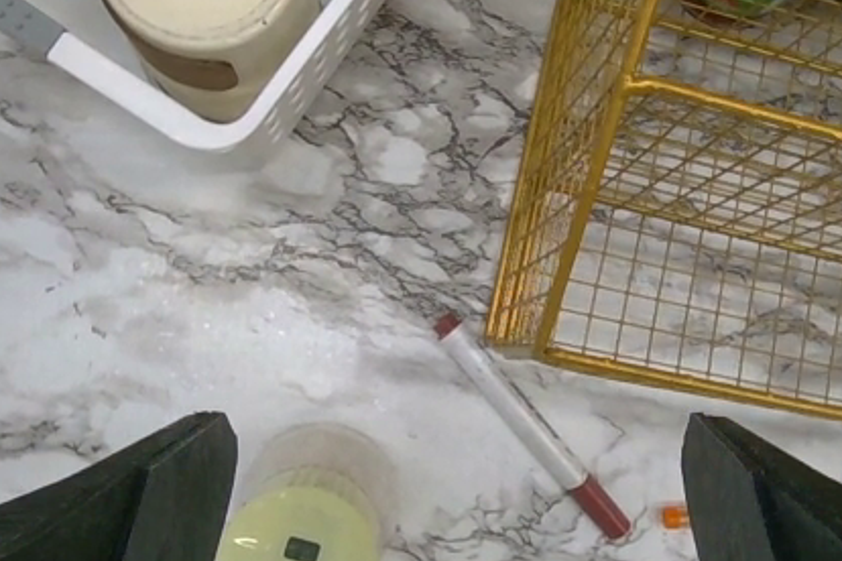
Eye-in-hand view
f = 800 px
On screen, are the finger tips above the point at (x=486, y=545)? Yes.
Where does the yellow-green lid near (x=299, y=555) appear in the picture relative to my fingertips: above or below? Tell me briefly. In the picture, the yellow-green lid near (x=299, y=555) is below the fingertips.
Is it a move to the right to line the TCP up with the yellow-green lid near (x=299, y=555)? No
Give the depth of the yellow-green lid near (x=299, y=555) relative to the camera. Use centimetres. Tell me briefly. I'd say 23.2 centimetres.
